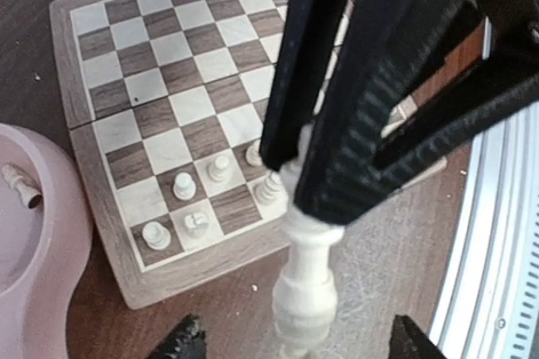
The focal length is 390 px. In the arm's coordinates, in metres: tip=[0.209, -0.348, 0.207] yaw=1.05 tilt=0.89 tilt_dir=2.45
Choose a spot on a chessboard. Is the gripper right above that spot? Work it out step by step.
Chessboard: pixel (167, 53)
Going straight down, the gripper lands at: (295, 334)
Error right in the picture: about -0.080 m
Error up in the picture: about 0.203 m
Picture right, in the arm's axes = (cos(yaw), sin(yaw)) = (cos(1.05), sin(1.05)) = (0.498, 0.867)
Picture up, in the arm's axes = (-sin(yaw), cos(yaw)) = (-0.867, 0.498)
Move = error right * picture right + error up * picture up = -0.080 * (0.498, 0.867) + 0.203 * (-0.867, 0.498) = (-0.216, 0.032) m
Target = tip + move = (0.209, -0.348) + (-0.216, 0.032) = (-0.007, -0.316) m
Length of the move = sqrt((-0.216)^2 + 0.032^2) = 0.218 m
Lined up (within 0.02 m)? 0.218 >= 0.02, so no
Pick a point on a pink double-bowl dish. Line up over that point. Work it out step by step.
Pink double-bowl dish: pixel (2, 262)
Going straight down, the gripper lands at: (295, 334)
Error right in the picture: about -0.194 m
Error up in the picture: about 0.016 m
Picture right, in the arm's axes = (cos(yaw), sin(yaw)) = (cos(1.05), sin(1.05)) = (0.498, 0.867)
Picture up, in the arm's axes = (-sin(yaw), cos(yaw)) = (-0.867, 0.498)
Move = error right * picture right + error up * picture up = -0.194 * (0.498, 0.867) + 0.016 * (-0.867, 0.498) = (-0.110, -0.160) m
Target = tip + move = (0.209, -0.348) + (-0.110, -0.160) = (0.099, -0.508) m
Length of the move = sqrt((-0.110)^2 + (-0.160)^2) = 0.194 m
Lined up before moving (within 0.02 m)? 0.194 >= 0.02, so no
